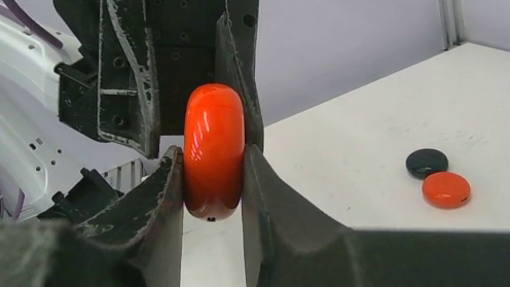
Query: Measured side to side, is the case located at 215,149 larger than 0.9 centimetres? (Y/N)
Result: Y
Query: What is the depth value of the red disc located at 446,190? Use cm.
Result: The red disc located at 446,190 sits about 44.7 centimetres away.
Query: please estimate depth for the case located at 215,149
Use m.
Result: It's roughly 0.123 metres from the lens.
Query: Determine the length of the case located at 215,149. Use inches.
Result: Approximately 1.8 inches.
